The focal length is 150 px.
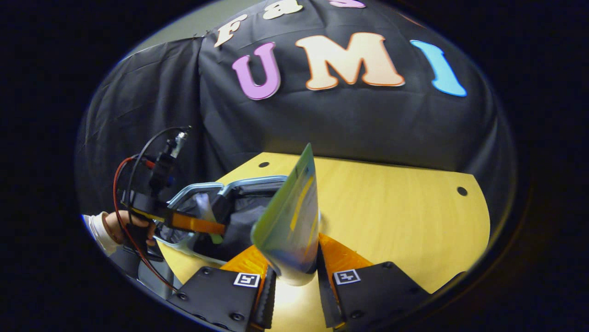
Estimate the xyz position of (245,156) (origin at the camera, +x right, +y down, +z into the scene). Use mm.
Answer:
(-318, -112, 935)

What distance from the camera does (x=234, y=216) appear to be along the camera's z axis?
1.318ft

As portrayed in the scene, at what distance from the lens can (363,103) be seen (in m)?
0.46

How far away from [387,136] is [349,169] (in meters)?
0.22

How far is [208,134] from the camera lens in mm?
980

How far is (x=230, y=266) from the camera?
74 mm

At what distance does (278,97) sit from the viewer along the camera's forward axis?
59.9 centimetres

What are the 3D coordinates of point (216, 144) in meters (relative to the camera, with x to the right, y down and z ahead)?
(-0.596, -0.234, 1.008)

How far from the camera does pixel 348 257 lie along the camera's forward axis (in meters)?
0.09

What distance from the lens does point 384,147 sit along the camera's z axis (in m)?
0.51

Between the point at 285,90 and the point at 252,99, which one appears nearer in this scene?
the point at 285,90

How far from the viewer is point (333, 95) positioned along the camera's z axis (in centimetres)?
49.2

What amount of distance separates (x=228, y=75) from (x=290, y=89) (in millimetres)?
438

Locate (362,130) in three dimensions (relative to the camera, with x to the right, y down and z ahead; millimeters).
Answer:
(269, -182, 521)

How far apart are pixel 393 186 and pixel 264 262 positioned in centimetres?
48.8

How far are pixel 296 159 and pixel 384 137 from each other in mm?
427

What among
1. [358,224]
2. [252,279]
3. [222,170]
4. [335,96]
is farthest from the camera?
[222,170]

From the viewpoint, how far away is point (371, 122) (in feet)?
1.59

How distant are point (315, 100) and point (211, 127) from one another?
79.5cm

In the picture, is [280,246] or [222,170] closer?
[280,246]

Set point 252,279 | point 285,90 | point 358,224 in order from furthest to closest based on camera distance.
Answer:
point 285,90, point 358,224, point 252,279

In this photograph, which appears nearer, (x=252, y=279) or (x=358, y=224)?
(x=252, y=279)

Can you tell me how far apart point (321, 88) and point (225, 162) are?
3.075 feet
